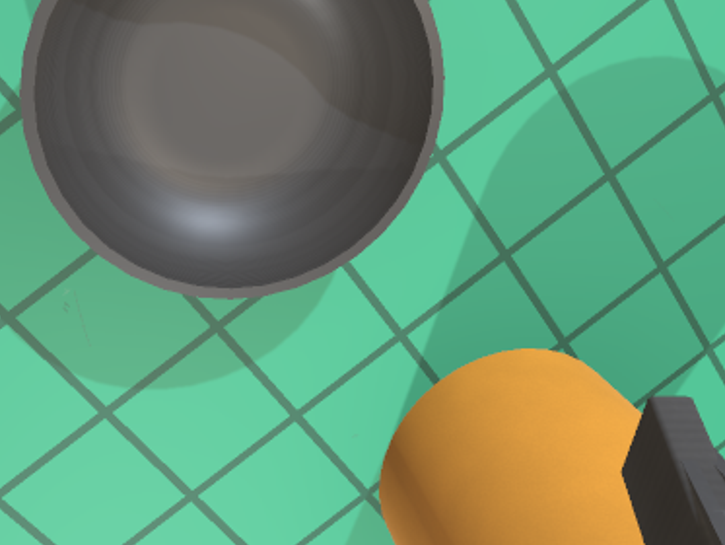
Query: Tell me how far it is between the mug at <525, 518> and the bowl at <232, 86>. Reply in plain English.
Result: Taking depth into account, the mug at <525, 518> and the bowl at <232, 86> are 13.3 cm apart.
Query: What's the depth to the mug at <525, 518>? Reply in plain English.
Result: Judging by eye, the mug at <525, 518> is 22.7 cm from the camera.
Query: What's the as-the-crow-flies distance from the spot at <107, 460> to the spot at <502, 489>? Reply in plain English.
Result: The straight-line distance between the spot at <107, 460> and the spot at <502, 489> is 11.4 cm.
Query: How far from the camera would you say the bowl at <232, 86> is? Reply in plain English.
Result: Judging by eye, the bowl at <232, 86> is 22.2 cm from the camera.
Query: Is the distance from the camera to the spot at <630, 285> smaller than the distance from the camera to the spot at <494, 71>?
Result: no
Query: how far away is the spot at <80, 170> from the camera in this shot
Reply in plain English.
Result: From the viewpoint of this photo, the spot at <80, 170> is 20.8 cm away.
